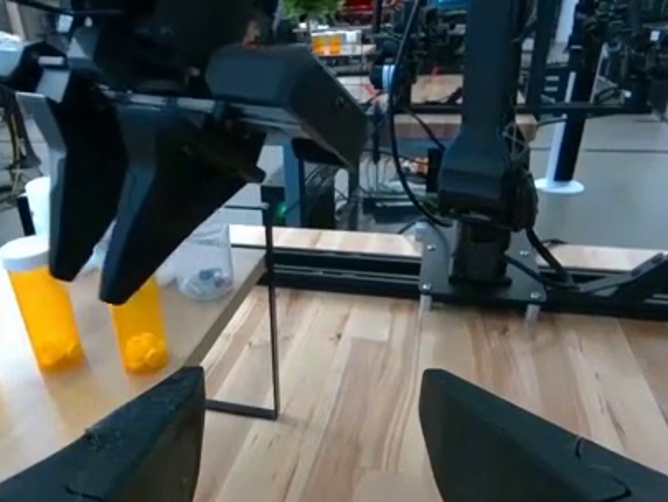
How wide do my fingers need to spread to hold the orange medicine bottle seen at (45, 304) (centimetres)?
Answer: Probably around 2.2 cm.
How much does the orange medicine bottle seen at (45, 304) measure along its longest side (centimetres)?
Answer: Around 6.4 cm long.
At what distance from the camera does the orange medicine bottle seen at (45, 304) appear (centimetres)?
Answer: Estimated at 24.0 cm.
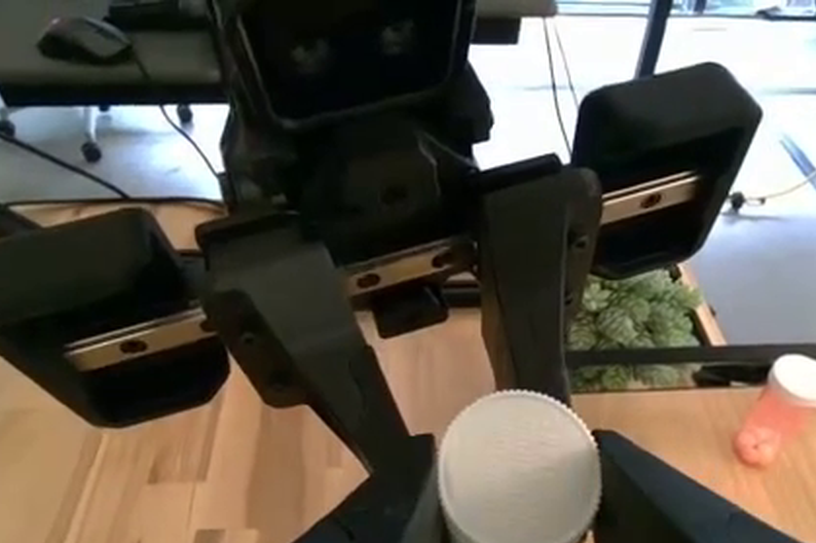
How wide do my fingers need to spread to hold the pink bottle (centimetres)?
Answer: Probably around 2.4 cm.
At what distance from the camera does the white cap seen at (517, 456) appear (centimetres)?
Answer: Estimated at 9.7 cm.
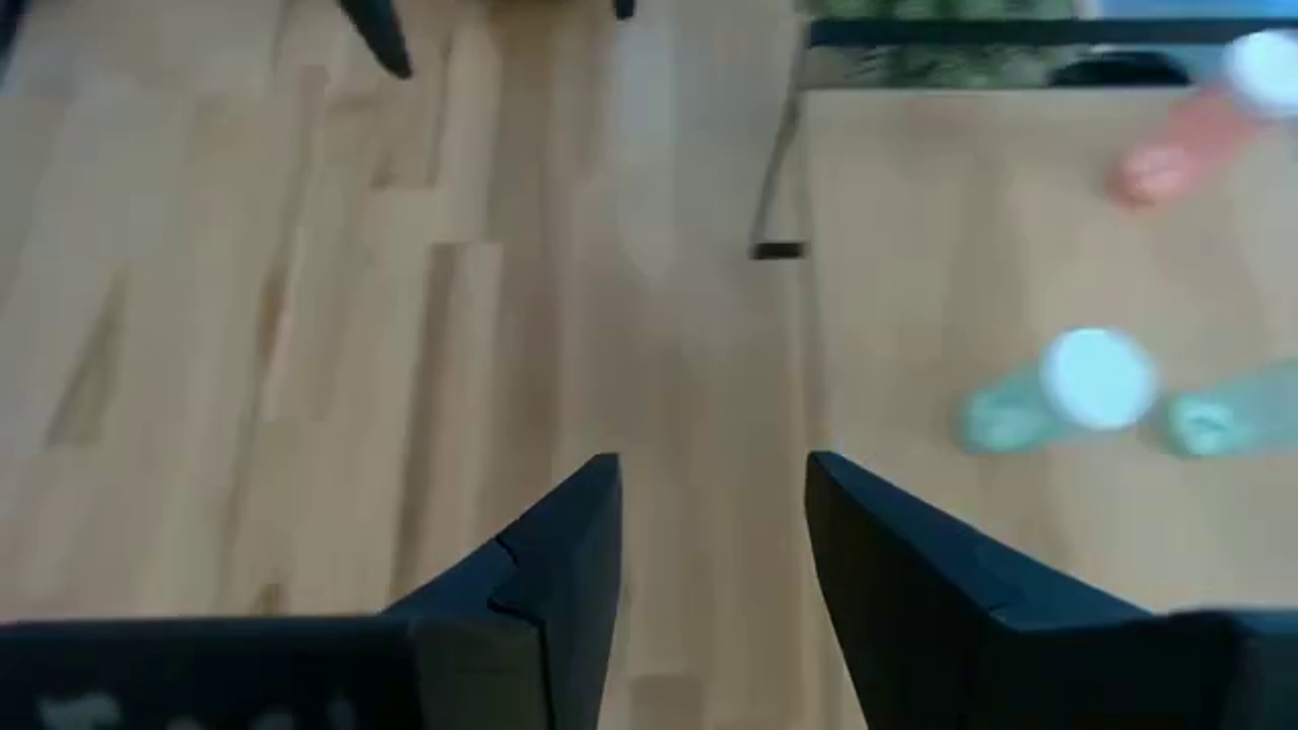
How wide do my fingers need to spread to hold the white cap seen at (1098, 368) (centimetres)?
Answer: Probably around 2.9 cm.
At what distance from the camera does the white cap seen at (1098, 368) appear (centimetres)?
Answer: Estimated at 16.8 cm.
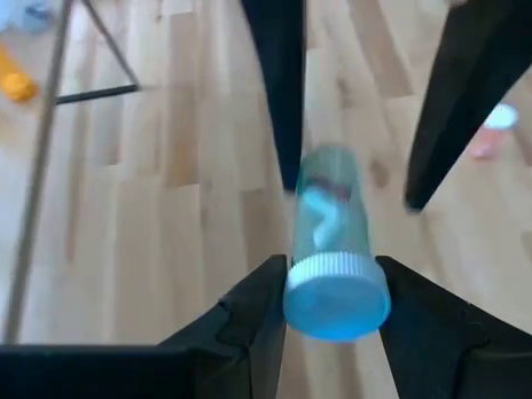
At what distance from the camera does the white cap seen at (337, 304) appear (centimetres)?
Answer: Estimated at 8.7 cm.
